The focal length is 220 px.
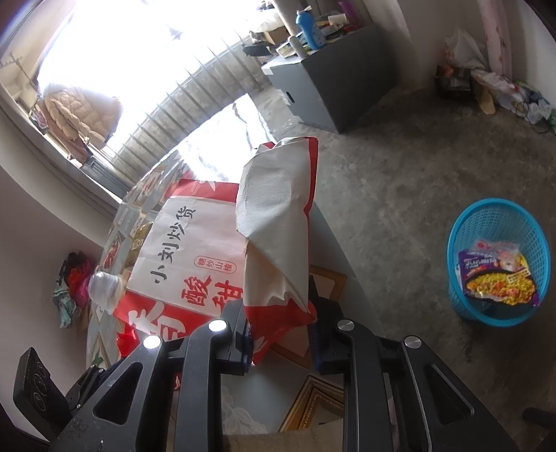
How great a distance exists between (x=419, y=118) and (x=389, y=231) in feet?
1.911

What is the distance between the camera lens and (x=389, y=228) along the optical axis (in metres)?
0.610

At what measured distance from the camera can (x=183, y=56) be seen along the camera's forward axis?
4.854 feet

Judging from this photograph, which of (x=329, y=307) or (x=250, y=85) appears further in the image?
(x=250, y=85)

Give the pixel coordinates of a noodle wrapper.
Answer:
(495, 277)

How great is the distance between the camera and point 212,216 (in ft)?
0.657

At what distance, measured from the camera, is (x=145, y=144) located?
1.985 meters

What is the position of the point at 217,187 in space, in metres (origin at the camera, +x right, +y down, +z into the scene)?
(-0.062, -0.040, 0.220)

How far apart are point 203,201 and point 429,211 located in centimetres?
63.3

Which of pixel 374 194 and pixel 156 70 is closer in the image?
pixel 374 194

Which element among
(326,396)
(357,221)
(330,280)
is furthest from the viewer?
(357,221)

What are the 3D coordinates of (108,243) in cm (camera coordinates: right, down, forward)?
(-51.5, 4.9, 52.2)

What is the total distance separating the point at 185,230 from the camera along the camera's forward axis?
195mm

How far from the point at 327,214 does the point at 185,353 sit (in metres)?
0.727

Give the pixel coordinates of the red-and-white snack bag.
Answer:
(278, 223)

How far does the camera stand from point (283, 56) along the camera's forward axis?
0.788 m

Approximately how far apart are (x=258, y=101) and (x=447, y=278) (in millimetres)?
1925

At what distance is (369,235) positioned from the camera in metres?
0.635

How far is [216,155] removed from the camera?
34.0 cm
